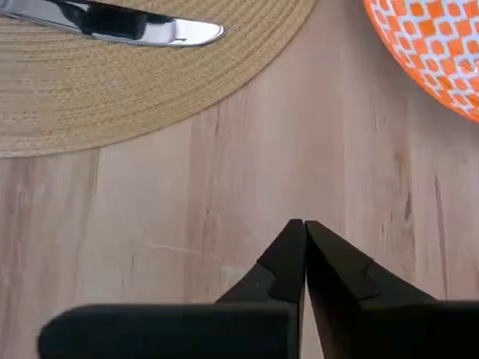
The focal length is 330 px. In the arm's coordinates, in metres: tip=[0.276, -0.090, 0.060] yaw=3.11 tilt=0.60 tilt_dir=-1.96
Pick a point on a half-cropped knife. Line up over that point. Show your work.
Half-cropped knife: pixel (111, 23)
Going straight down, the gripper lands at: (267, 239)
Error right in the picture ~ -0.087 m
Error up in the picture ~ 0.111 m
Picture right, in the arm's axes = (cos(yaw), sin(yaw)) = (cos(3.11), sin(3.11)) = (-1.000, 0.032)
Picture up, in the arm's axes = (-sin(yaw), cos(yaw)) = (-0.032, -1.000)
Move = error right * picture right + error up * picture up = -0.087 * (-1.000, 0.032) + 0.111 * (-0.032, -1.000) = (0.083, -0.114) m
Target = tip + move = (0.276, -0.090) + (0.083, -0.114) = (0.359, -0.204) m
Distance to move = sqrt(0.083**2 + (-0.114)**2) = 0.141 m
Lined up already (within 0.02 m)? 0.141 >= 0.02, so no
